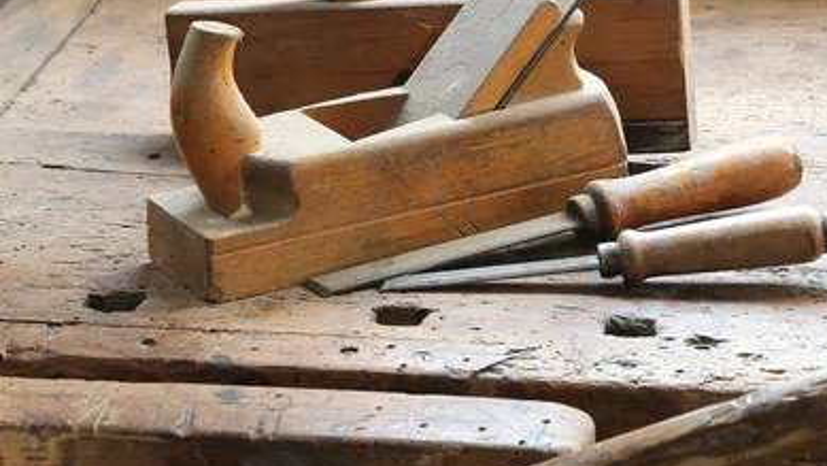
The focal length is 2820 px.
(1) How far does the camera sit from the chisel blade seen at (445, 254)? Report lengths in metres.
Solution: About 1.34 m
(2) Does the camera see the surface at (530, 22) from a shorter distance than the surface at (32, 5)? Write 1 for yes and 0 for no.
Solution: 1
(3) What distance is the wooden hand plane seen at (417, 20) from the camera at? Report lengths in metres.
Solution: About 1.53 m
